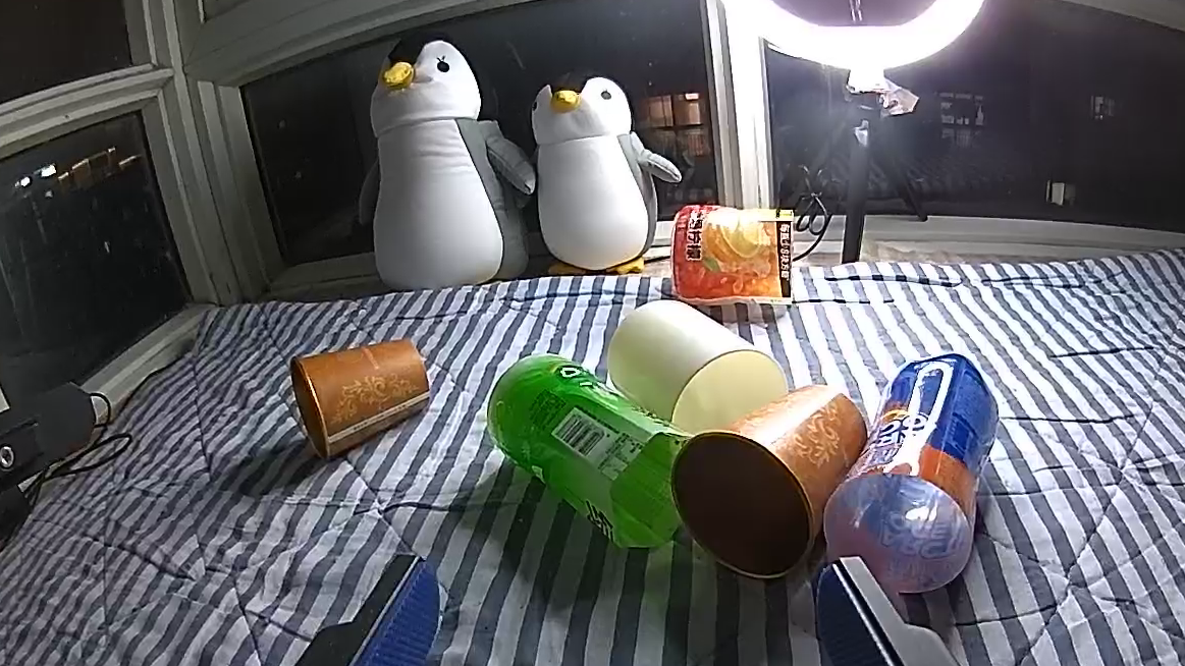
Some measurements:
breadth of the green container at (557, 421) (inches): 2.2
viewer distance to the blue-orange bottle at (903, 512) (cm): 23.0
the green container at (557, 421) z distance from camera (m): 0.312
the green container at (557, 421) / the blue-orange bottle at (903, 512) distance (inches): 6.7
